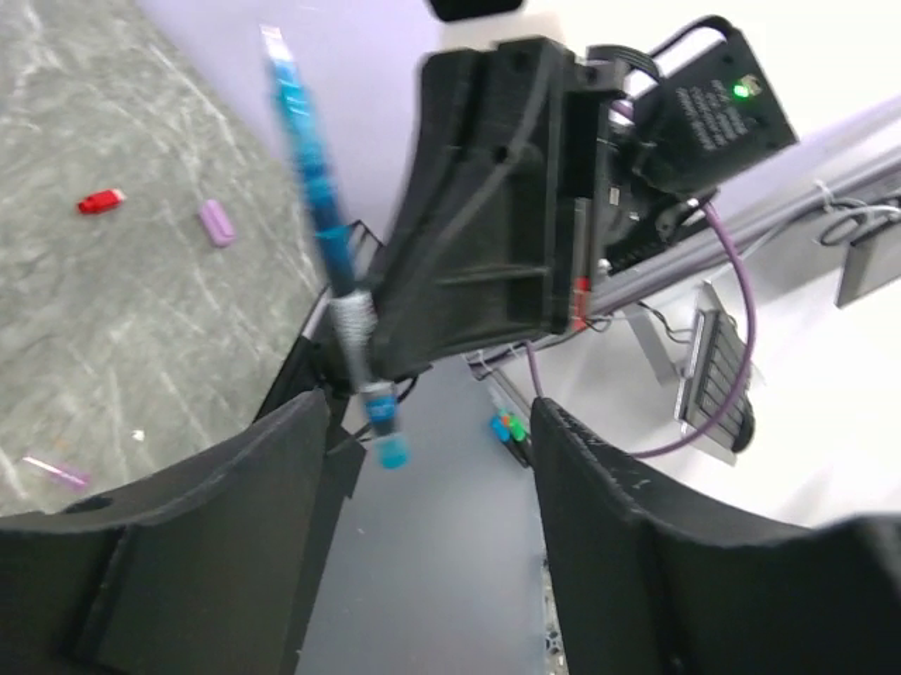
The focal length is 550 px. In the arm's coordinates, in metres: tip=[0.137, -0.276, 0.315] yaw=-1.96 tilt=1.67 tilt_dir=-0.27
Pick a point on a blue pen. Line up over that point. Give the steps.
Blue pen: at (352, 308)
Where the gripper would land: left of the picture
Gap right in the picture ~ -0.029 m, after correcting for the viewing angle (in raw pixels, the point is right of the landing spot)
Gap up in the picture ~ 0.014 m
Picture right, in the arm's axes = (cos(yaw), sin(yaw)) = (cos(-1.96), sin(-1.96)) = (-0.379, -0.925)
Picture up, in the arm's axes = (-sin(yaw), cos(yaw)) = (0.925, -0.379)
Move = gap right * picture right + gap up * picture up = -0.029 * (-0.379, -0.925) + 0.014 * (0.925, -0.379) = (0.024, 0.022) m
New position = tip + move = (0.137, -0.276) + (0.024, 0.022) = (0.161, -0.254) m
Distance to move = sqrt(0.024**2 + 0.022**2) = 0.033 m
Already lined up (within 0.02 m)? 0.033 >= 0.02, so no
